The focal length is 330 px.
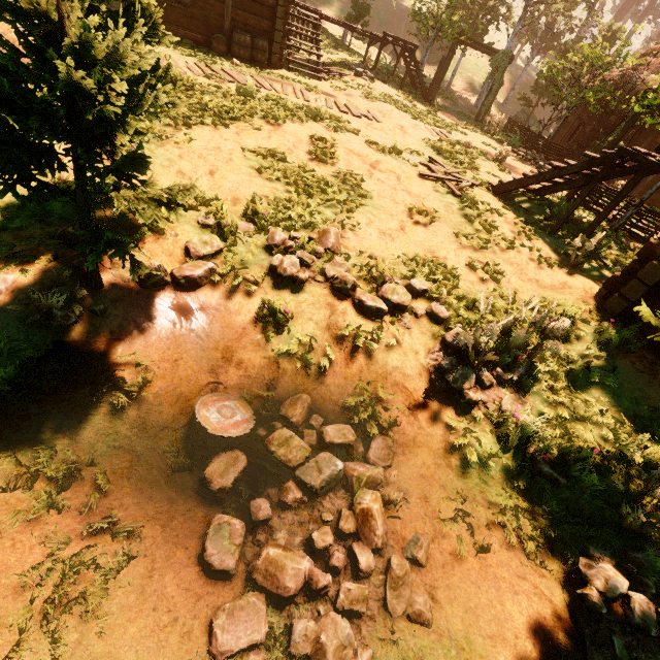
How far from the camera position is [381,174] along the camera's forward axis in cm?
873

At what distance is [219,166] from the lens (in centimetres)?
702

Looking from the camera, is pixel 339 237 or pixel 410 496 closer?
pixel 410 496

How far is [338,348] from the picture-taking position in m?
5.26

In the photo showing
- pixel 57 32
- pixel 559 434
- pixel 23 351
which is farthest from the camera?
pixel 559 434

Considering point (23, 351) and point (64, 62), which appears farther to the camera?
point (23, 351)

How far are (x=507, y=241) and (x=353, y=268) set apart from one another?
165 inches

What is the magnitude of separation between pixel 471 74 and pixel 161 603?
164 ft

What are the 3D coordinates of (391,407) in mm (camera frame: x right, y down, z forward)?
(925, 1174, 4977)

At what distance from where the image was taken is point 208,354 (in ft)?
15.6

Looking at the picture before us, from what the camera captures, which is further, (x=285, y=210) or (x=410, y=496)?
(x=285, y=210)

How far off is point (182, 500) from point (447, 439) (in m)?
3.53

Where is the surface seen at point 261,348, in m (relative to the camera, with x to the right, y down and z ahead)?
(-1.02, 0.27, 4.89)

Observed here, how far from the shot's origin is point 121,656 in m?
2.66

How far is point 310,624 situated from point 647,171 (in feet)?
36.8

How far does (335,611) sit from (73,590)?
2.35 m

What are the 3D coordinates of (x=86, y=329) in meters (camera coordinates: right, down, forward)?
(-3.07, -0.01, 4.15)

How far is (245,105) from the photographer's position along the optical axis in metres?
9.06

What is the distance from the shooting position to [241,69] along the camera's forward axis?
11289 mm

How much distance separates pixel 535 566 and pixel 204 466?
165 inches

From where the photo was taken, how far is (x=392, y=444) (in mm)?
4695

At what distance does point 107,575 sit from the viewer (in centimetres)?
293

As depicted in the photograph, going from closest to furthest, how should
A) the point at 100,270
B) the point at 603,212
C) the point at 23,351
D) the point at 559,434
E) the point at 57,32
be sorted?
the point at 57,32
the point at 23,351
the point at 100,270
the point at 559,434
the point at 603,212
